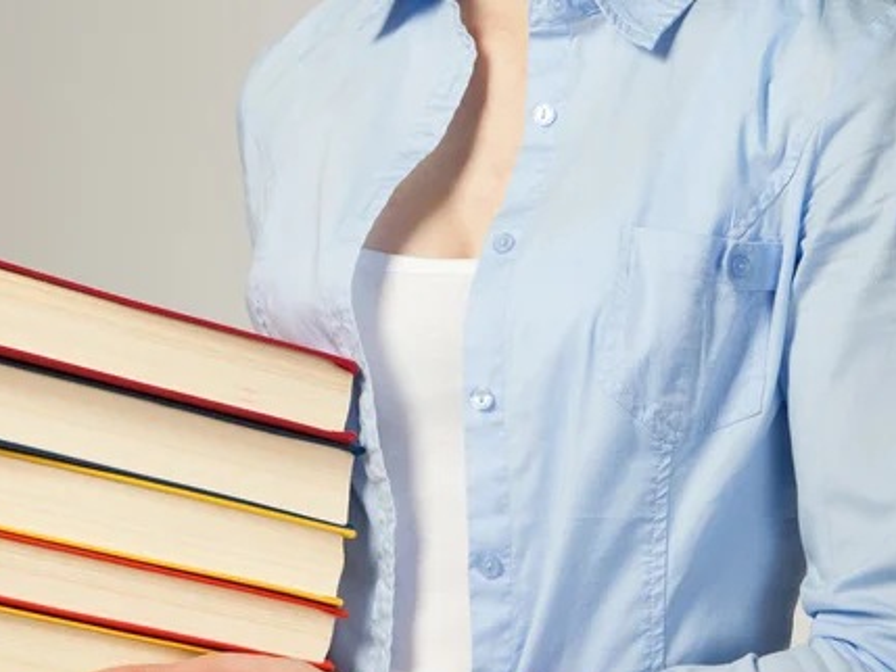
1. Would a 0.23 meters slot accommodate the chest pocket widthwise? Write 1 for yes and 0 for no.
1
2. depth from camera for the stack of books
1.42 meters
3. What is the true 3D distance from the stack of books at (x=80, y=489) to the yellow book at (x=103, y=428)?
0.03 meters
